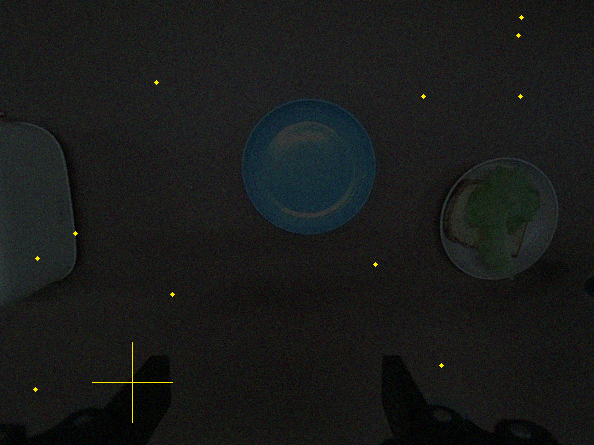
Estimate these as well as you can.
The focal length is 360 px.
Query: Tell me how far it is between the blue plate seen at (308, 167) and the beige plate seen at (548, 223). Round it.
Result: Around 41 centimetres, point to point.
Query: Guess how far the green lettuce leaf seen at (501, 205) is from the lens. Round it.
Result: 54 centimetres, roughly.
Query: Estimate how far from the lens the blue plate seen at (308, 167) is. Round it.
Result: Looks like 55 centimetres.
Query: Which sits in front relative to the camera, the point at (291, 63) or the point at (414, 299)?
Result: The point at (291, 63) is nearer.
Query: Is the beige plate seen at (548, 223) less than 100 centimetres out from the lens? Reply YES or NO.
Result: YES
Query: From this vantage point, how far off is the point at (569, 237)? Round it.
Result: I'd say 62 centimetres.
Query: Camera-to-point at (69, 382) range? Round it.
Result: Maybe 59 centimetres.
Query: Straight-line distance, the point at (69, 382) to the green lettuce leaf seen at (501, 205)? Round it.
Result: Straight line: 75 centimetres.
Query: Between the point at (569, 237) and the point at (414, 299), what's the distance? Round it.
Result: Roughly 29 centimetres in a straight line.
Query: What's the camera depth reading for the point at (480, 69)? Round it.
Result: Close to 55 centimetres.
